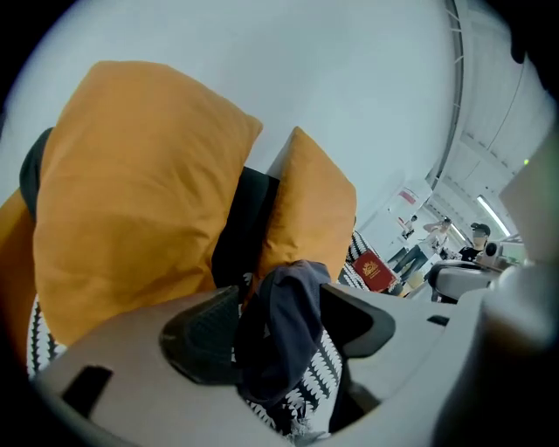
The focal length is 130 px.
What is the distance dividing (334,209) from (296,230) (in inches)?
6.17

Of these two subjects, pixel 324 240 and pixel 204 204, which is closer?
pixel 204 204

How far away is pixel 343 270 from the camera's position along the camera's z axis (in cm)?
76.8

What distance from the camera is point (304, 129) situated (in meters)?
0.35

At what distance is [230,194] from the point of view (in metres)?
0.20

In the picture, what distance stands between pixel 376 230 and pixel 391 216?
21.2 centimetres

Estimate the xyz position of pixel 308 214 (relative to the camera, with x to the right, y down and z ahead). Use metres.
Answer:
(0.073, -0.021, 0.329)

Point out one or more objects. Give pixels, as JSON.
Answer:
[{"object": "dark backpack fabric", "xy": [285, 349]}]

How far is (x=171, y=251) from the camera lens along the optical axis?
0.400ft

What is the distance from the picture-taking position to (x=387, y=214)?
1078 mm

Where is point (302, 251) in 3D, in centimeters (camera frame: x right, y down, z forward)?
(5.7, 7.2, 32.5)

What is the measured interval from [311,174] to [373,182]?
686mm

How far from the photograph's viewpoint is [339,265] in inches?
17.29

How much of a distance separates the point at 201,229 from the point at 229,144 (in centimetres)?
13.1

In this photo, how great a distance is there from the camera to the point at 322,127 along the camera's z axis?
14.57 inches

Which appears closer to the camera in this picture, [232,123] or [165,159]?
[165,159]

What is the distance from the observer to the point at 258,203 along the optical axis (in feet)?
1.23

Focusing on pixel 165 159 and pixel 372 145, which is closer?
pixel 165 159
